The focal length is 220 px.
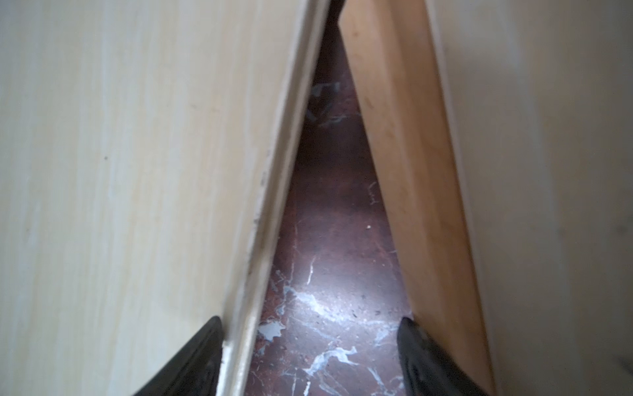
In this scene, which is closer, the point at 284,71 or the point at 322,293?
the point at 284,71

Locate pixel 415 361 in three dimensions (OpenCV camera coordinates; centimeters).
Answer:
(3.8, 5.4, 8.0)

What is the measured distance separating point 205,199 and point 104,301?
0.072m

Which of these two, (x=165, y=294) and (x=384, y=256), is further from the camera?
(x=384, y=256)

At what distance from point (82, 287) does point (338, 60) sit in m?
0.169

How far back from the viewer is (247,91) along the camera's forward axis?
0.095 m

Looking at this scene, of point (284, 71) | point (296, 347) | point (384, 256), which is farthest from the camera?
point (296, 347)

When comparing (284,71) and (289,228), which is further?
(289,228)

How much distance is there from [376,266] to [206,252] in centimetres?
9.4

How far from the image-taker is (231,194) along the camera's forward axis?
0.097 meters

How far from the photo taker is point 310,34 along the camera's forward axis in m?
0.093

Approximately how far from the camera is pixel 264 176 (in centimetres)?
9.4

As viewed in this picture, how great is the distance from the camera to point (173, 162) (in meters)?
0.101

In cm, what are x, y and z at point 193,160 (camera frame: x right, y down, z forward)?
(-5.2, -1.6, 10.0)

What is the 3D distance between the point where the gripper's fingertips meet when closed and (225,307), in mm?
38

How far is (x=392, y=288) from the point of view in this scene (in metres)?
0.134

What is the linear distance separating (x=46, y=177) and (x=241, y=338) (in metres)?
0.125

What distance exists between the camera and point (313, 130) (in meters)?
0.127

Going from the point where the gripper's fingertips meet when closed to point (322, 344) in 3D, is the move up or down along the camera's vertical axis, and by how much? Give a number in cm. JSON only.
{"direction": "down", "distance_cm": 4.1}

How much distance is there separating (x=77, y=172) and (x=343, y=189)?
13.6 cm

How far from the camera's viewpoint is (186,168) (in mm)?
100

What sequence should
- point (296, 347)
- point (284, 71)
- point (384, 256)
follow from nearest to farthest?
point (284, 71), point (384, 256), point (296, 347)

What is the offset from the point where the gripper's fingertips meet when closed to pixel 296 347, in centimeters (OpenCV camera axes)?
(-0.9, 4.7, 6.1)

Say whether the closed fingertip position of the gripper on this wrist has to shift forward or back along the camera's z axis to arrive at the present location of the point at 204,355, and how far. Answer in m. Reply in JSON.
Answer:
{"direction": "back", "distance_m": 0.018}

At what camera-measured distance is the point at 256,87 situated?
3.72 inches

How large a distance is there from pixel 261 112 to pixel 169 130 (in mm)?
44

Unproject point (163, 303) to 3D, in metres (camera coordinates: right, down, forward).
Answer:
(-0.068, 0.045, 0.103)
